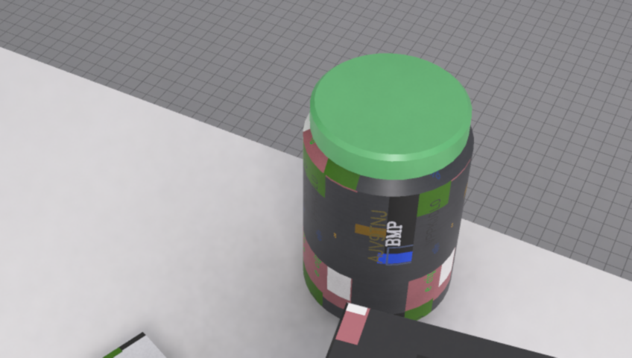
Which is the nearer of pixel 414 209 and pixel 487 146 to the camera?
pixel 414 209

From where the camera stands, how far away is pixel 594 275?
1.699 feet

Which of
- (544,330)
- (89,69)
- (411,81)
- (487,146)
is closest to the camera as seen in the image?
(411,81)

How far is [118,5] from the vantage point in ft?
5.798

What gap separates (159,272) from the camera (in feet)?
1.694

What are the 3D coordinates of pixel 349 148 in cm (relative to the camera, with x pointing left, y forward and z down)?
(-1.4, 41.1, -1.3)

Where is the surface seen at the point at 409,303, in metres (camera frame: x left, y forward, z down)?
(-0.045, 0.475, 0.060)

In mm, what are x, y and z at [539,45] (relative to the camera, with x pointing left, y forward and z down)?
(-387, 1697, -230)

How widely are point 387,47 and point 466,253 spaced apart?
119.3 centimetres

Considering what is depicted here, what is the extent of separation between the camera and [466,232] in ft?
1.766

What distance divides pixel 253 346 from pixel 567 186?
105.8 cm

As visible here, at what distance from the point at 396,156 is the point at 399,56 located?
66mm

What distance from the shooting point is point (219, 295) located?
50.6 centimetres

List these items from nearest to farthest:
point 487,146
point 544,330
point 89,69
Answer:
point 544,330 → point 487,146 → point 89,69

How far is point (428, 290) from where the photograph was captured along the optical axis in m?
0.476

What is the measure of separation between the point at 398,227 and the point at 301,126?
1121mm

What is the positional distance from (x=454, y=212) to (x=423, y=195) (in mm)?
32

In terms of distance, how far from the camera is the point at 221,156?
1.895 feet

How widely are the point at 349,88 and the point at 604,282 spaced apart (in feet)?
0.600

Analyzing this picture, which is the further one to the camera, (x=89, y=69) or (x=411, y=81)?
(x=89, y=69)

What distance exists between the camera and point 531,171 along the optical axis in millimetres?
1482

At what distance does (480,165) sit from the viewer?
149.0 centimetres

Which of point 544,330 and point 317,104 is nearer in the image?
point 317,104
